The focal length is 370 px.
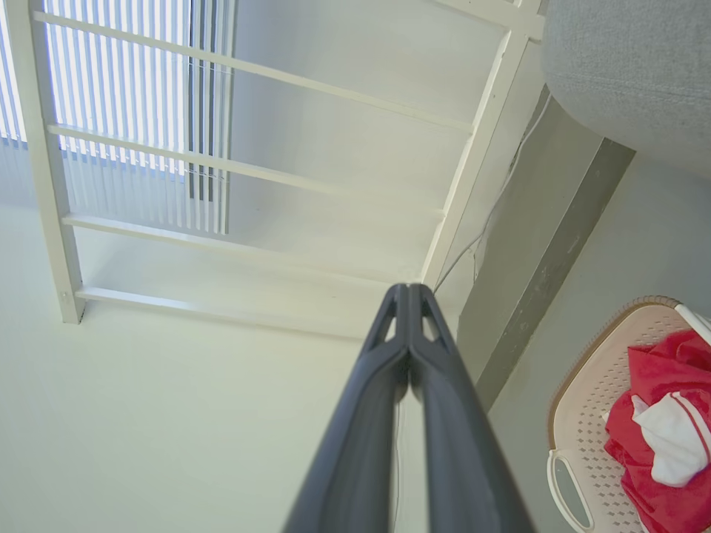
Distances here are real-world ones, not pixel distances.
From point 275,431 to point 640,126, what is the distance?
38.88 inches

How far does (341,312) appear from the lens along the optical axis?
3.467 feet

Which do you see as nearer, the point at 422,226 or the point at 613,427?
the point at 613,427

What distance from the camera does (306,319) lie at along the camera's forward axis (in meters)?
1.020

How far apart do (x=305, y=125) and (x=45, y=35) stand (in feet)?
1.715

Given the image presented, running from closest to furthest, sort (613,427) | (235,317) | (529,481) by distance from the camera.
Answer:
(613,427) < (529,481) < (235,317)

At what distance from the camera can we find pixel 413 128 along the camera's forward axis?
95.6cm

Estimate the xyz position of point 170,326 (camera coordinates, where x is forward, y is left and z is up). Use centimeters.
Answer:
(99.7, 48.3, -15.9)

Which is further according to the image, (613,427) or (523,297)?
(523,297)

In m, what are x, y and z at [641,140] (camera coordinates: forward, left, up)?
(0.266, -0.232, 0.104)

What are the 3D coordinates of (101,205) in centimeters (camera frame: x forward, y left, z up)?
(101.7, 67.4, 16.3)

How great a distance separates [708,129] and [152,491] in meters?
1.150

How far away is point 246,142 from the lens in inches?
38.77

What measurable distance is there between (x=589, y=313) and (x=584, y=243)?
5.68 inches

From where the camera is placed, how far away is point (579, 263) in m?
0.687

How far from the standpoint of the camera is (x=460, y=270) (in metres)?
1.110

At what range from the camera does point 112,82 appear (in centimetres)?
77.5

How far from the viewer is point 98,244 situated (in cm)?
100.9

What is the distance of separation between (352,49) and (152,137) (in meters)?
0.496

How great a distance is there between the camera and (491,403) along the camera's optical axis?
0.919m

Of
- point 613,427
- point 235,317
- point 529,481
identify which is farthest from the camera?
point 235,317

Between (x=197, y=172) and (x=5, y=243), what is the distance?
549mm

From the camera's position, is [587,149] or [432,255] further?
[432,255]
